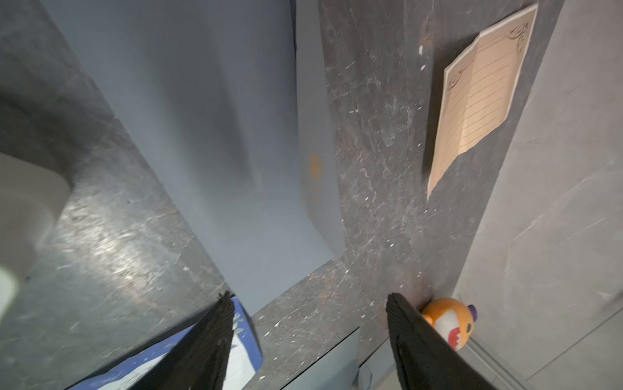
With the gripper as reference, the paper seen at (481, 77) sits to the right.
Only counting the approach direction, the paper seen at (481, 77) is forward of the fingertip plane by 201 mm.
